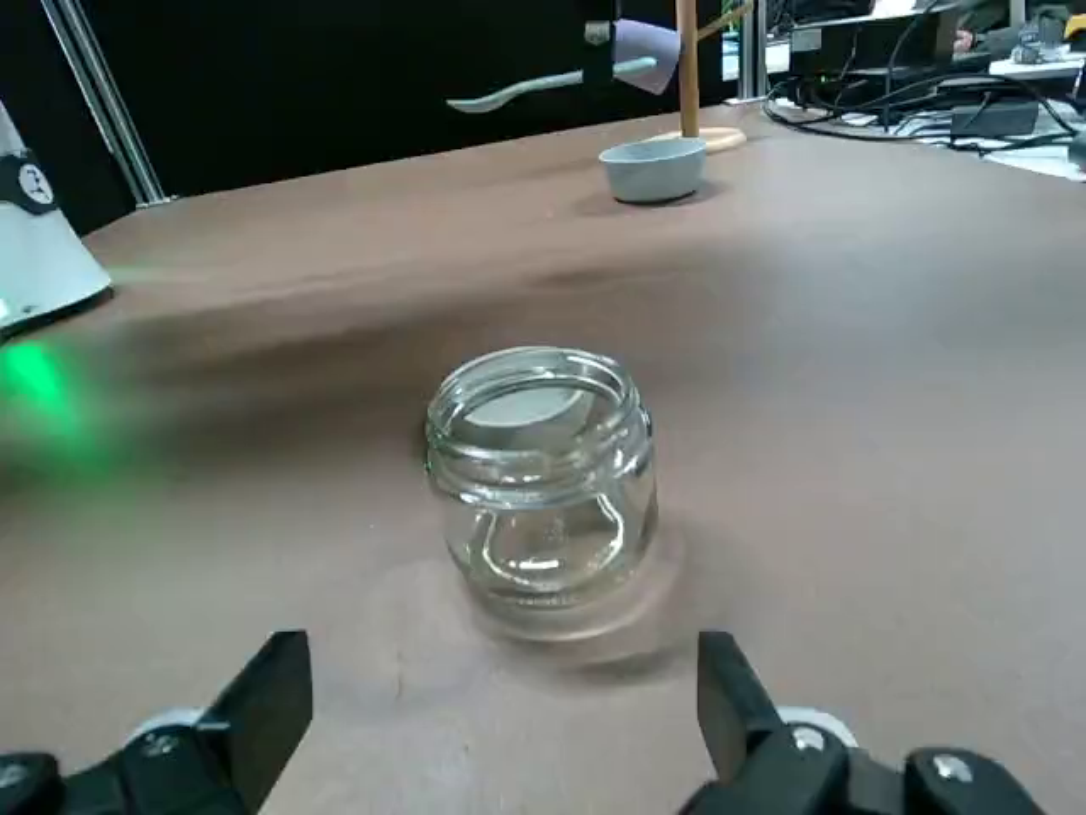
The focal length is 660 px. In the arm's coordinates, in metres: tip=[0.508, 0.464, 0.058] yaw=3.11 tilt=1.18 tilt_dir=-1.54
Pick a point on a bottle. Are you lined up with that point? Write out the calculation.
Bottle: at (540, 486)
Where the gripper would land, going straight down: (544, 780)
Error right in the picture ≈ 0.004 m
Error up in the picture ≈ 0.082 m
Picture right, in the arm's axes = (cos(yaw), sin(yaw)) = (cos(3.11), sin(3.11)) = (-1.000, 0.032)
Picture up, in the arm's axes = (-sin(yaw), cos(yaw)) = (-0.032, -1.000)
Move = error right × picture right + error up × picture up = 0.004 × (-1.000, 0.032) + 0.082 × (-0.032, -1.000) = (-0.007, -0.082) m
New position = tip + move = (0.508, 0.464) + (-0.007, -0.082) = (0.501, 0.382) m
Length of the move = √((-0.007)² + (-0.082)²) = 0.082 m
Lined up (within 0.02 m)? 0.082 ≥ 0.02, so no
